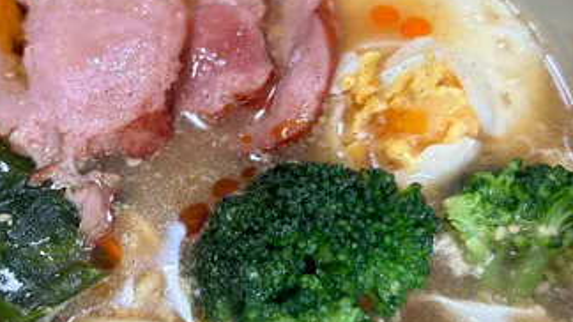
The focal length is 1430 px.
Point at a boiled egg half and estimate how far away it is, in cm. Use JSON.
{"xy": [428, 69], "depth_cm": 27.4}
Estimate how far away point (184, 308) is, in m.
0.259
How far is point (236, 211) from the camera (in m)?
0.256
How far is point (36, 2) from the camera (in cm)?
29.3
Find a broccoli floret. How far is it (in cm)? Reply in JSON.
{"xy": [313, 257], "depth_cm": 24.9}
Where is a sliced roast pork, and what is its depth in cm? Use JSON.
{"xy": [68, 34], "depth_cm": 28.7}
